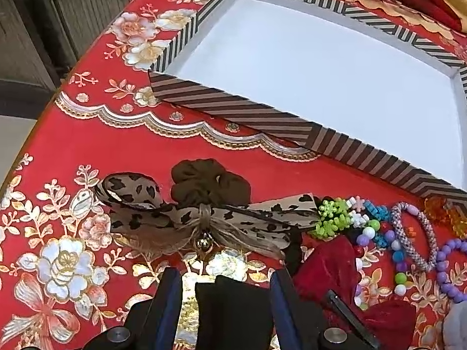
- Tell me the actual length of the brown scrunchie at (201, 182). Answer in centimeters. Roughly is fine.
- Around 5 cm
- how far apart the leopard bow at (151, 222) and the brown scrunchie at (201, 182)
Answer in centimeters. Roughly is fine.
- Around 4 cm
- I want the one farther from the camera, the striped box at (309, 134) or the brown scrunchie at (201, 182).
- The striped box
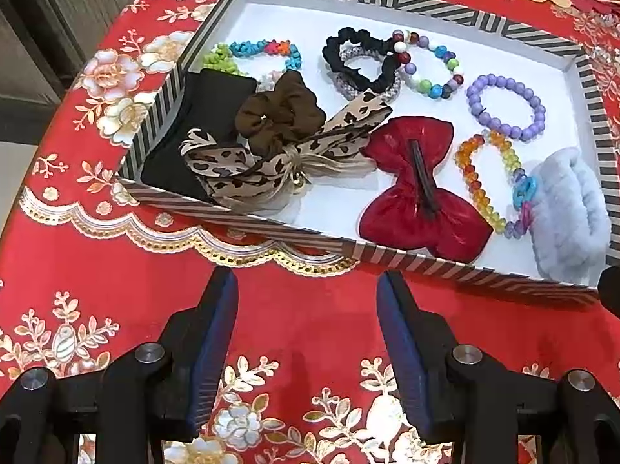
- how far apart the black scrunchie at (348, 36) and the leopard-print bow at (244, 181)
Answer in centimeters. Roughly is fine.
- Around 16 cm
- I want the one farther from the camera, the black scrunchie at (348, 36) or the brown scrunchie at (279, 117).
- The black scrunchie
